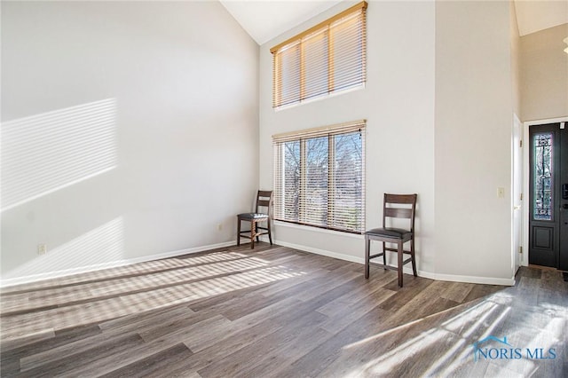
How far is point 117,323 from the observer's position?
7.72 feet

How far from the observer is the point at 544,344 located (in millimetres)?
2000

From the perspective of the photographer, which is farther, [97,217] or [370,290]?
[97,217]

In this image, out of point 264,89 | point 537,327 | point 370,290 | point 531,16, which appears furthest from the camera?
point 264,89

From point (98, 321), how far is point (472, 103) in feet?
14.5

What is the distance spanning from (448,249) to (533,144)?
208 cm

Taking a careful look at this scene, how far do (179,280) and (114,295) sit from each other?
68 centimetres

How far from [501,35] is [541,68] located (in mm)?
1204

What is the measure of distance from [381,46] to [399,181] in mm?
1866

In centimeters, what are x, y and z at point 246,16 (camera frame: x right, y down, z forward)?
(-69, -318, 507)

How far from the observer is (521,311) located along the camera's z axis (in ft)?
8.23

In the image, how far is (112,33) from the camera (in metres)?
3.84

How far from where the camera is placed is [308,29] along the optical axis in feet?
15.3

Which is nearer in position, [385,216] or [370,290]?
[370,290]

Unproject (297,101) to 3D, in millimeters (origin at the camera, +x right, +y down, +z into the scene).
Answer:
(245, -1560, 4914)

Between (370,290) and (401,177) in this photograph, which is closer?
(370,290)

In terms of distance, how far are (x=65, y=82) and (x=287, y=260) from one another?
3815 mm

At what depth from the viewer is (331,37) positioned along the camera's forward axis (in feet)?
14.4

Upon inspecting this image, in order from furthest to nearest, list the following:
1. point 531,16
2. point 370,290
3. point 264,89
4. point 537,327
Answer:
point 264,89 > point 531,16 > point 370,290 > point 537,327

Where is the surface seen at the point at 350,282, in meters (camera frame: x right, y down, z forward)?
(0.77, 1.09, 3.22)

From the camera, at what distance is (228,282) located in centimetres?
328

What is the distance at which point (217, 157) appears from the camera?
16.3 feet

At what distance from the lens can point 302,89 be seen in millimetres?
4832
